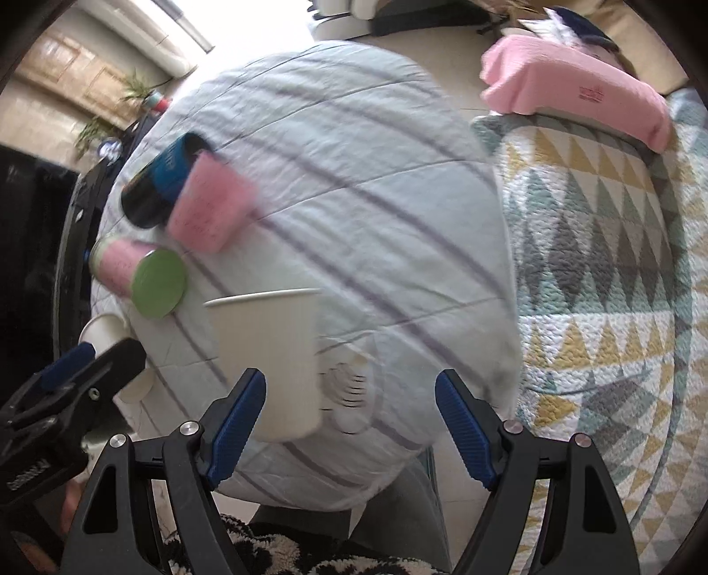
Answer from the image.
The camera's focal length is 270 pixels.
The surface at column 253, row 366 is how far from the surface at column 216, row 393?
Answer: 10.0cm
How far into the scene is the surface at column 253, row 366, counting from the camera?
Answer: 14.6cm
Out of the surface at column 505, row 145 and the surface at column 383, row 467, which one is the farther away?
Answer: the surface at column 505, row 145
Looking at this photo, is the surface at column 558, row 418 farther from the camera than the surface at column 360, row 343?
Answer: yes
